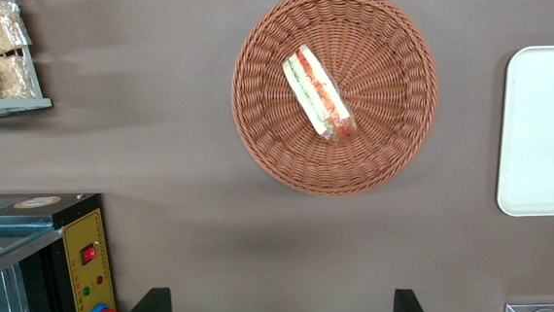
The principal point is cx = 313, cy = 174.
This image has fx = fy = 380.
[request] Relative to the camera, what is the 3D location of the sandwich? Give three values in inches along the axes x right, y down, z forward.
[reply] (0.3, -4.1, 19.3)
